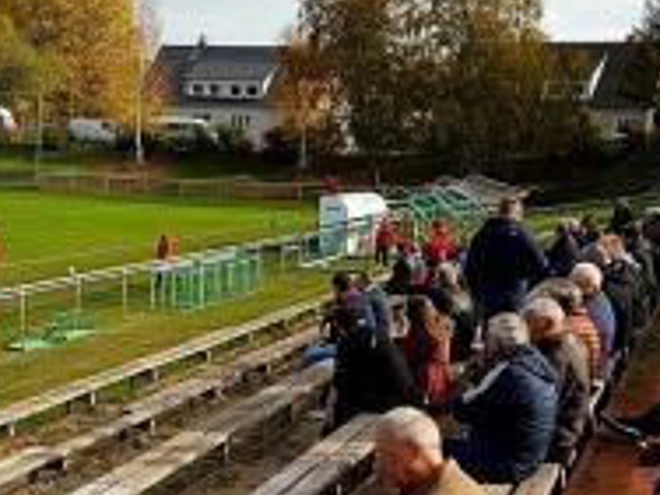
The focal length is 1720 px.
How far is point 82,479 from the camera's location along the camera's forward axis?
40.4ft

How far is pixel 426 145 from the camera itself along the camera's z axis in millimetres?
76862

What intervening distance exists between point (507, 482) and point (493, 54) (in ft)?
221

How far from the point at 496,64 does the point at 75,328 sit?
52.5 metres

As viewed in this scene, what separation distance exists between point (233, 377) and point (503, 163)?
2299 inches

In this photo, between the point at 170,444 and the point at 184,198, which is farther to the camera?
the point at 184,198

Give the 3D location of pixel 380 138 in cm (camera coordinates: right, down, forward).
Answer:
(220, -484, 7795)

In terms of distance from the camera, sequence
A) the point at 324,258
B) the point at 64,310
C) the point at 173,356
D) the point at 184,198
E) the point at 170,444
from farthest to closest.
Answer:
the point at 184,198, the point at 324,258, the point at 64,310, the point at 173,356, the point at 170,444

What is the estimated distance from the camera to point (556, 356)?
9226 millimetres

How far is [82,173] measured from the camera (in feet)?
251

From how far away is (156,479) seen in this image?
1086 cm

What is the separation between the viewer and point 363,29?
3053 inches

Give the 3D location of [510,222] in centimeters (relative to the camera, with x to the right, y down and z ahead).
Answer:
(164, -22, 1617)

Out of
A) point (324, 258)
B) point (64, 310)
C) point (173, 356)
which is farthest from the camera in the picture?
point (324, 258)

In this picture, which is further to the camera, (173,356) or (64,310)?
(64,310)

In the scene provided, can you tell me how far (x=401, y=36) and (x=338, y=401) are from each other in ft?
217

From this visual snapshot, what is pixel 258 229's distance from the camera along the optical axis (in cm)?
5071

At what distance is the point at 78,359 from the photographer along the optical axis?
21.0 metres

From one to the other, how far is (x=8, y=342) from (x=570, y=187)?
5129 centimetres

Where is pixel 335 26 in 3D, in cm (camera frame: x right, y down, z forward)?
(17, -996, 7873)

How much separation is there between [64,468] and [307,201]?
5790 centimetres

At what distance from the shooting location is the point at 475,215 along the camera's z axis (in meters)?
45.9
